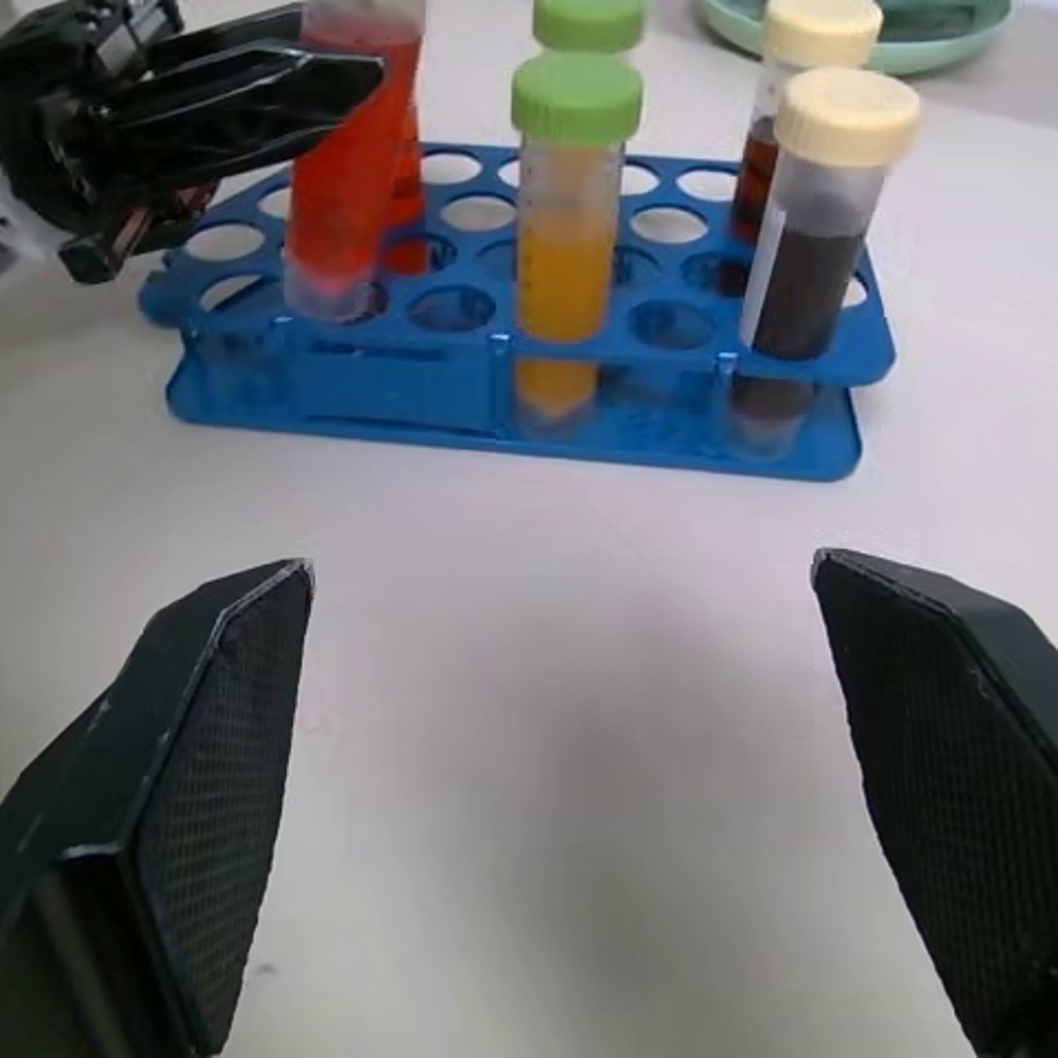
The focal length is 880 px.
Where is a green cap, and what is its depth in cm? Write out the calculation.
Location: (580, 100)
Edge pixels: (514, 99), (642, 99)
Apparent size = 642 - 514 = 128 px
True size ≈ 3.2 cm
Depth = focal length · true size / apparent size = 880 · 3.2 / 128 = 22.0 cm
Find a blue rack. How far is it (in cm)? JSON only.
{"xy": [419, 373], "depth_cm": 27.6}
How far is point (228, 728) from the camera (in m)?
0.072
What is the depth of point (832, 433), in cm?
29.6
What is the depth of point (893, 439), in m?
0.301
